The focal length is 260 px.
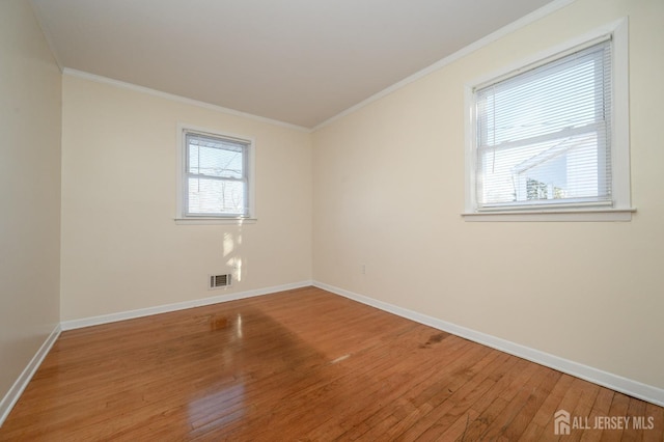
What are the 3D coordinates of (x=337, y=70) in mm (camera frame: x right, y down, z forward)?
(61, -1619, 2764)

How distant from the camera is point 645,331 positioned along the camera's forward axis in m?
1.58

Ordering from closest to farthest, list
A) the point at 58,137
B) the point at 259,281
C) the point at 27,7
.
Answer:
the point at 27,7 → the point at 58,137 → the point at 259,281

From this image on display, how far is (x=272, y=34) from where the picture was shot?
2230mm

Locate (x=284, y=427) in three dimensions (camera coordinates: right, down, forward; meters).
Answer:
(-0.25, 1.11, 1.38)

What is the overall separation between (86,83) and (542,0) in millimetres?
4260

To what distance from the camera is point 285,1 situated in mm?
1910

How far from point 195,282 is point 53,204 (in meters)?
1.58

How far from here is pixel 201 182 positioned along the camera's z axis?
3518 mm

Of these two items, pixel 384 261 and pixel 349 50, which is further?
pixel 384 261

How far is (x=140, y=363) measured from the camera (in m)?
2.03

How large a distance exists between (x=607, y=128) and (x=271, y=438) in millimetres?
2794

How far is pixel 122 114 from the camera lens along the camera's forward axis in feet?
9.66

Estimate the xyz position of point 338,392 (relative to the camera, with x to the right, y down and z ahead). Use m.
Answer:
(0.04, 1.11, 1.66)

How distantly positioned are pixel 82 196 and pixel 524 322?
172 inches

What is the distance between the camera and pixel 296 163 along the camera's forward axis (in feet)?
14.2

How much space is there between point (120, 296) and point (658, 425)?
14.5 ft

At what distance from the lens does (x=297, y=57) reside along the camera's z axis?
8.35ft

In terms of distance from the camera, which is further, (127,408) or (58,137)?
(58,137)

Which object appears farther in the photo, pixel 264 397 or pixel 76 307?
pixel 76 307

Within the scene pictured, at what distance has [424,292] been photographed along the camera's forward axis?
277cm

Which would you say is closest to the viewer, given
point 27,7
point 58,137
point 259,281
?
point 27,7

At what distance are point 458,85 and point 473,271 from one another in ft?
5.83
